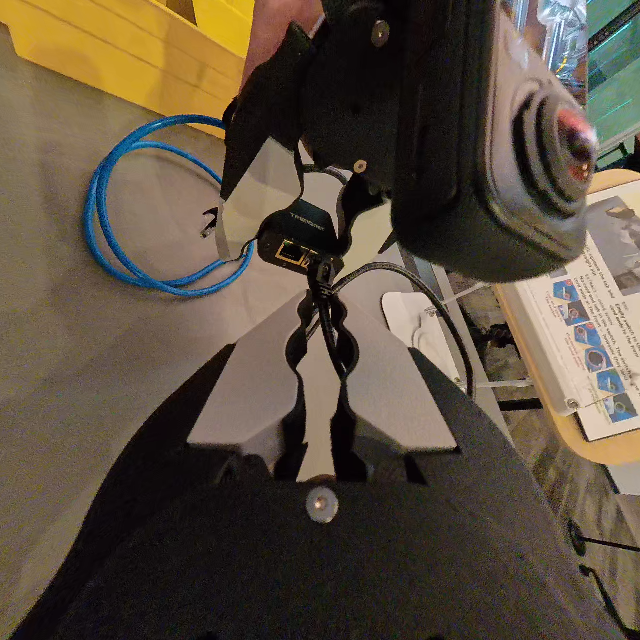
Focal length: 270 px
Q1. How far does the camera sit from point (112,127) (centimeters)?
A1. 26.4 centimeters.

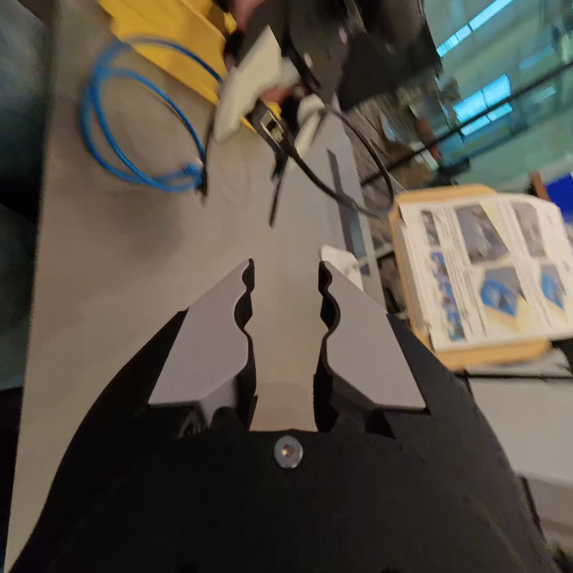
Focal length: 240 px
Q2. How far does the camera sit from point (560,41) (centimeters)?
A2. 412.2 centimeters.

